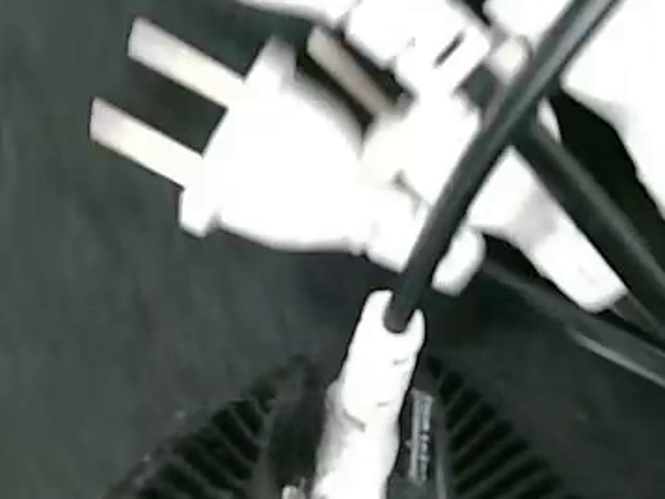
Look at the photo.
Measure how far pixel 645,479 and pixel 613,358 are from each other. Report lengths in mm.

23 mm

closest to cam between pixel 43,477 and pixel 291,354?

pixel 291,354

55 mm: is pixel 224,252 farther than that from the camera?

yes

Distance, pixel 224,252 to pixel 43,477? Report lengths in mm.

58 mm

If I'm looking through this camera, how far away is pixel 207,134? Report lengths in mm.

120 mm

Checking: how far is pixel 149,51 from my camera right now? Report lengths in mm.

116 mm

